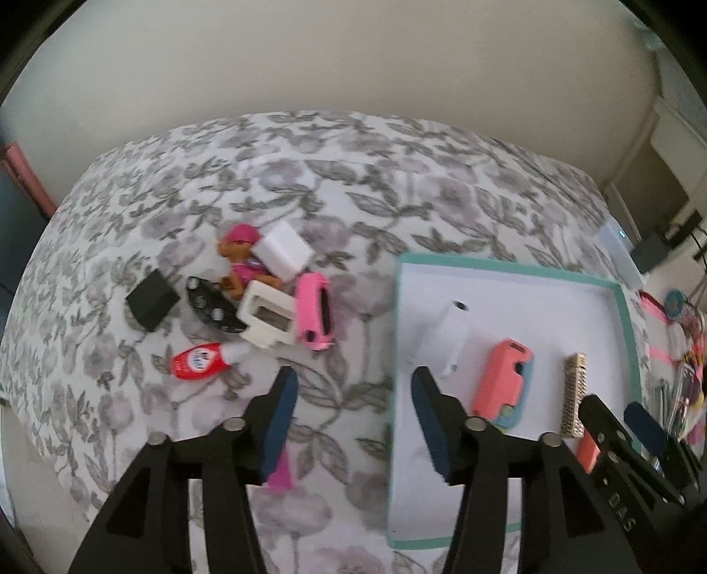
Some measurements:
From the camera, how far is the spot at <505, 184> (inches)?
12.0
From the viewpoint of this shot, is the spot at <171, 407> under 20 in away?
Yes.
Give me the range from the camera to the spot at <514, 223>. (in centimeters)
27.4
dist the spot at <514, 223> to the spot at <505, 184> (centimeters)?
7.6
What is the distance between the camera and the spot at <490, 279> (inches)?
9.3
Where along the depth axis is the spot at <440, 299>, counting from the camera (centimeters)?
23.1
